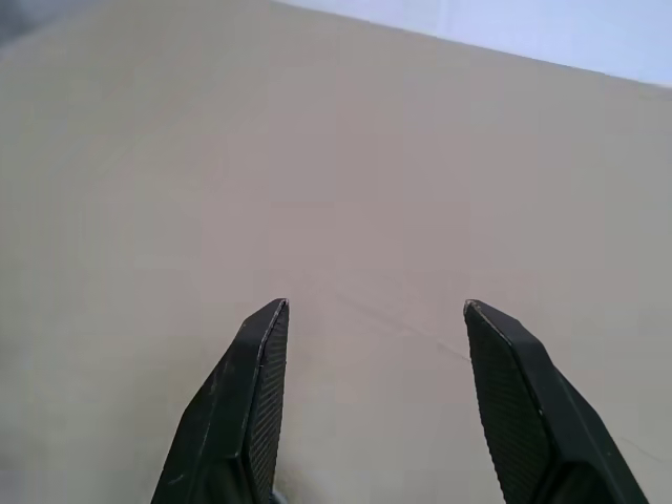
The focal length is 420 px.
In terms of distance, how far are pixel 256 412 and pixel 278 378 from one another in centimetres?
2.0

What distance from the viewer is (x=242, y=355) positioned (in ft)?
0.26

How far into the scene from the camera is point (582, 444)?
62mm

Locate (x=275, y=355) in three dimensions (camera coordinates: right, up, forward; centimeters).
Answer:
(-1.2, -2.3, 8.7)

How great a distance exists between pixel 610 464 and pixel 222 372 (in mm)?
64

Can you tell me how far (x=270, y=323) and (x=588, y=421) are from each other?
0.198 ft

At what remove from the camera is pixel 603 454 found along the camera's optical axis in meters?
0.06

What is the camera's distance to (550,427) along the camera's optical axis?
64 mm

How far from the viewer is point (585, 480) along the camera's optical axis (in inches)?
2.38

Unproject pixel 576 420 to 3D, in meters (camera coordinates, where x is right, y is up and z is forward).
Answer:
(0.040, -0.028, 0.066)

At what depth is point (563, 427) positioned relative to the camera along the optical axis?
0.211 feet

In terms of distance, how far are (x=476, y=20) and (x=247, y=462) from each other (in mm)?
560

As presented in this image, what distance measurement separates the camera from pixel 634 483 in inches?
2.31

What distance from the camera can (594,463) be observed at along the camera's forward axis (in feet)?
0.20

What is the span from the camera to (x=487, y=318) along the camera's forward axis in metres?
0.09

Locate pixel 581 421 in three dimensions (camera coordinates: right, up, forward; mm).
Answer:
(40, -28, 66)

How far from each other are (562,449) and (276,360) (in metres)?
0.05
